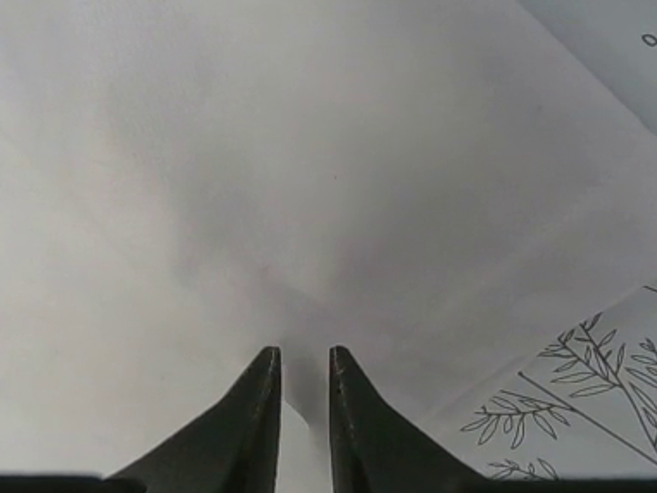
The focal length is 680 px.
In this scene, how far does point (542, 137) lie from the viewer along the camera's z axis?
139 mm

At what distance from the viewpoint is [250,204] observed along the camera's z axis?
16.3 cm

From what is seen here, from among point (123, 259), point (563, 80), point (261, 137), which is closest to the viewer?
point (563, 80)

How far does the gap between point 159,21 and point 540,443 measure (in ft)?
0.443

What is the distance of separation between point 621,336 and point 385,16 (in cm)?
8.7

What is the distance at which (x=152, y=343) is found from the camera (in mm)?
188

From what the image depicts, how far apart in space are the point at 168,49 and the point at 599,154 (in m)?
0.096

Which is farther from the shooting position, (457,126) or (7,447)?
(7,447)

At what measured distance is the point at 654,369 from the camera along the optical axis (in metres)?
0.152

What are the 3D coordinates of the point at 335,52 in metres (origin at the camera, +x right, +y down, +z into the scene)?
(0.001, -0.041, 0.144)

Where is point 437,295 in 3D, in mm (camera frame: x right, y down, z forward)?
(25, 11, 157)

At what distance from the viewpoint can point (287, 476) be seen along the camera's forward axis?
0.633ft

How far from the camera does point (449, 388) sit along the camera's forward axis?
0.544ft

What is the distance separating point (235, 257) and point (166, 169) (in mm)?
27

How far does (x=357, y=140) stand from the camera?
0.150 metres

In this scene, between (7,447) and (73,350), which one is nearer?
(73,350)

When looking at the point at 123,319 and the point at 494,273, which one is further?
the point at 123,319

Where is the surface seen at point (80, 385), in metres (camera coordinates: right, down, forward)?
(-0.076, 0.042, 0.203)

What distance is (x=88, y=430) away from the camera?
0.684 feet

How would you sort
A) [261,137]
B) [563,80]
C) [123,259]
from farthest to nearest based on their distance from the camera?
[123,259], [261,137], [563,80]

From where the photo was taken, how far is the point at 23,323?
199 millimetres

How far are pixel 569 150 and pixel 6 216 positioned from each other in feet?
0.481
